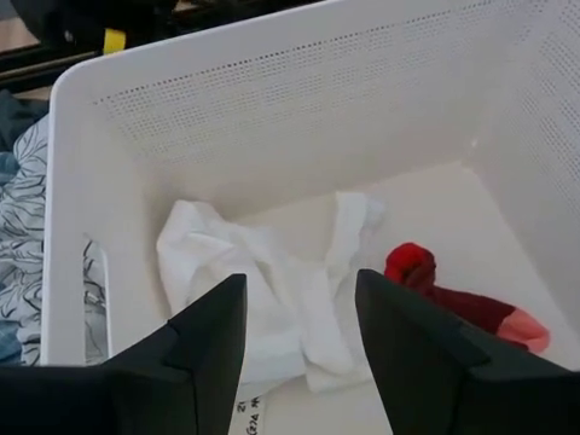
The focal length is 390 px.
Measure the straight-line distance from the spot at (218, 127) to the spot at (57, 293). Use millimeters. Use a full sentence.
The Euclidean distance from the spot at (218, 127) to the spot at (57, 293) measures 178 mm.
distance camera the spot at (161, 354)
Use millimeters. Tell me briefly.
The scene depth at the spot at (161, 354) is 59 mm.
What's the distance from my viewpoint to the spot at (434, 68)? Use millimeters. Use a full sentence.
By my estimate, the spot at (434, 68) is 322 mm from the camera.
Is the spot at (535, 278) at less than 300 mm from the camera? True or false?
false
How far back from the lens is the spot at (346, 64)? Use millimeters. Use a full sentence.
The z-distance from the camera to the spot at (346, 64) is 295 mm.
